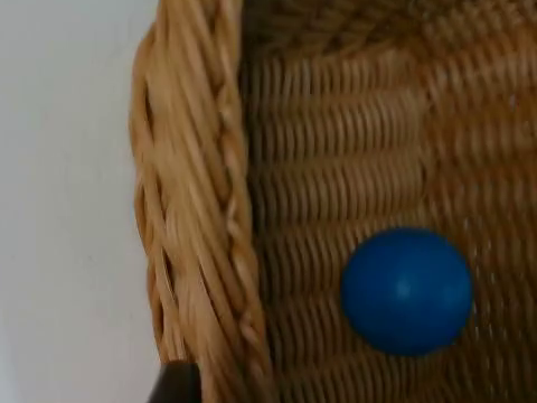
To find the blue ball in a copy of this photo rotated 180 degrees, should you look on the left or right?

left

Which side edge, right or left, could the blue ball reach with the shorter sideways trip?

right

